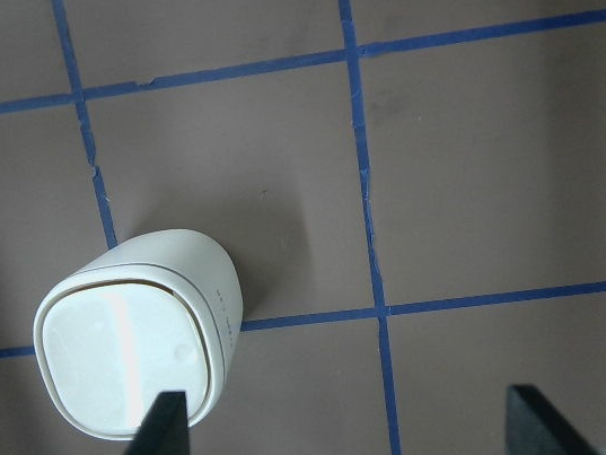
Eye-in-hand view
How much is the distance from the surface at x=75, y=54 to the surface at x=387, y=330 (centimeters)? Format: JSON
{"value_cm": 37.7}
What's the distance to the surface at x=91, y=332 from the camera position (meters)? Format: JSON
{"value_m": 0.367}
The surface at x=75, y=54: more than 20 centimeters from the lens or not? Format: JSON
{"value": true}
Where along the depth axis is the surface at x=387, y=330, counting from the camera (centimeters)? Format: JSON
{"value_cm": 50.3}
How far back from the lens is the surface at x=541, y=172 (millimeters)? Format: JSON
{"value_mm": 454}
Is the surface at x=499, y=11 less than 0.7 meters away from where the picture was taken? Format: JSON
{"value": true}
